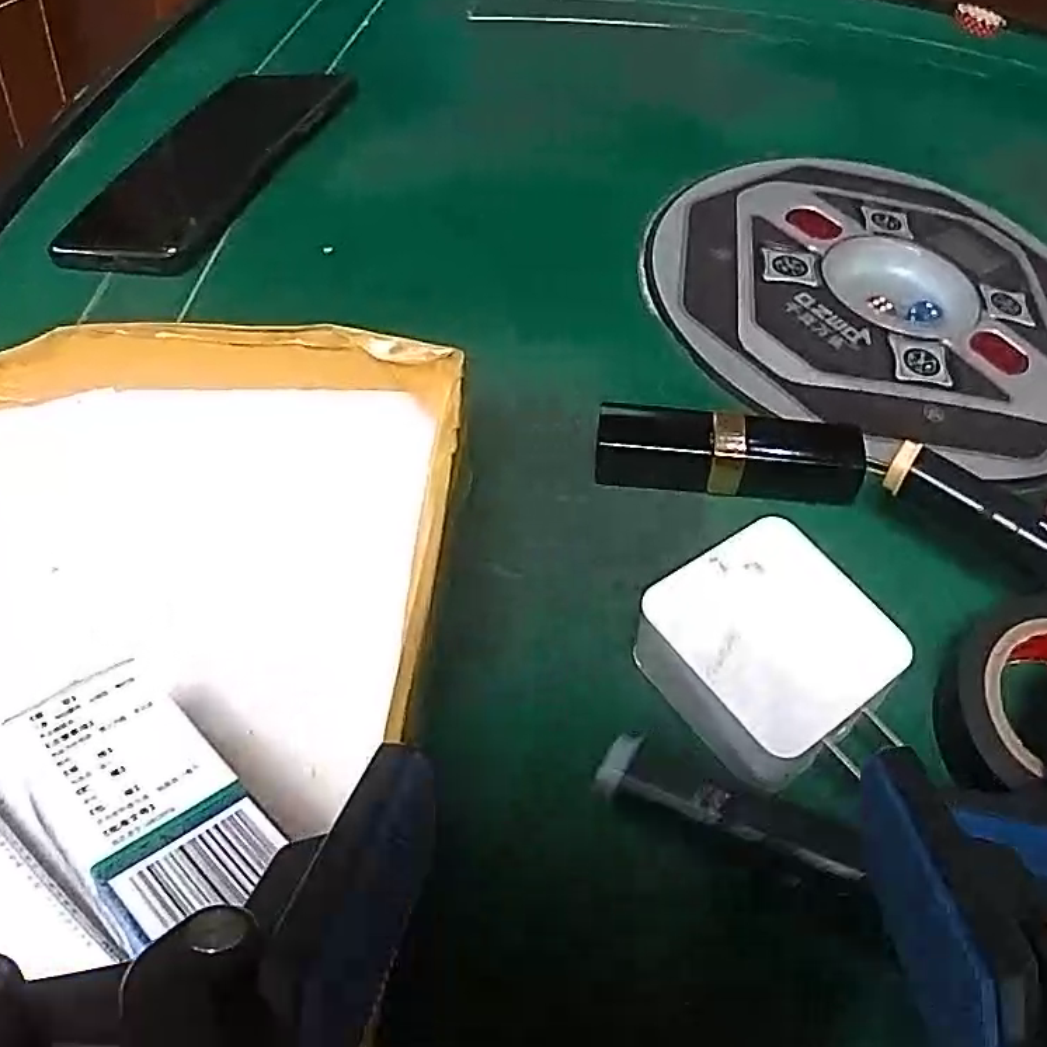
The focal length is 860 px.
Looking at the picture, would you say the white charger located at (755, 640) is left or right of the phone?

Right.

camera-relative depth of the phone versus the white charger: farther or closer?

Farther.

Would the robot find the white charger too wide for its fingers, which open to 0.02 m?

Yep.

